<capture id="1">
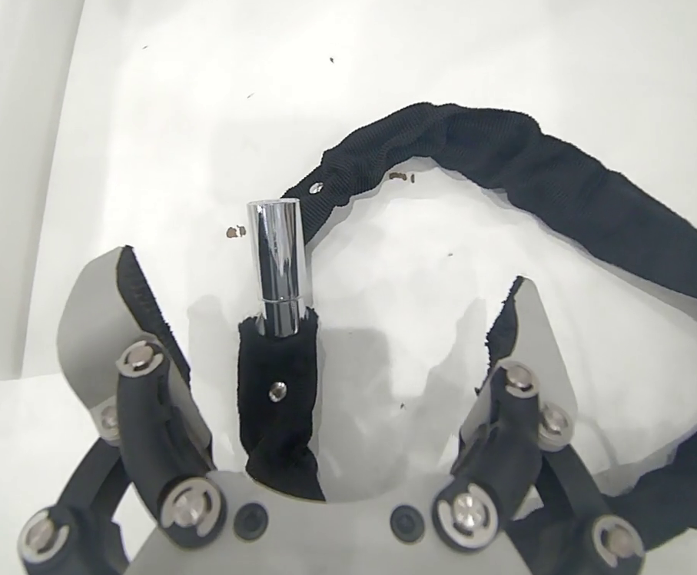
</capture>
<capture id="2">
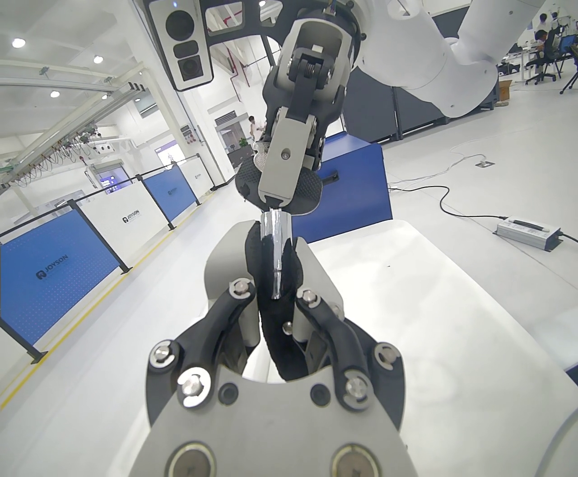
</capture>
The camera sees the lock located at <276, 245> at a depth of 12.2 centimeters.
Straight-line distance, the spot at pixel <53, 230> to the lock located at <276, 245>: 355.9 centimeters.
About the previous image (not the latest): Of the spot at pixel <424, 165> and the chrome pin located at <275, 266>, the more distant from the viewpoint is the spot at pixel <424, 165>.
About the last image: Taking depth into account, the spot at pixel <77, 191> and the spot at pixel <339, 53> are 676.2 centimeters apart.
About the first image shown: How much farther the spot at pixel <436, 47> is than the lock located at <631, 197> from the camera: 4.0 centimeters.
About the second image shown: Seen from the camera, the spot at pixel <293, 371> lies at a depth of 10.7 centimeters.
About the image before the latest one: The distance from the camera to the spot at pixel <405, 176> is 17.2 centimeters.
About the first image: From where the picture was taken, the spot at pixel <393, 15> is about 19.2 centimeters away.
